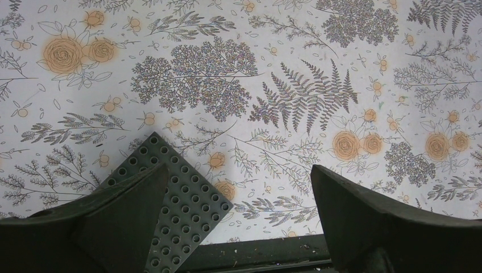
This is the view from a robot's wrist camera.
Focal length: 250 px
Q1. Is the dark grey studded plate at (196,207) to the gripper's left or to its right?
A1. left

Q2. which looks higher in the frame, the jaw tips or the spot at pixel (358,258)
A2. the jaw tips

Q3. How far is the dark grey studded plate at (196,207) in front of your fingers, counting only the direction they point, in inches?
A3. 1.6

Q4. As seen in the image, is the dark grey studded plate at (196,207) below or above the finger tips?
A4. below

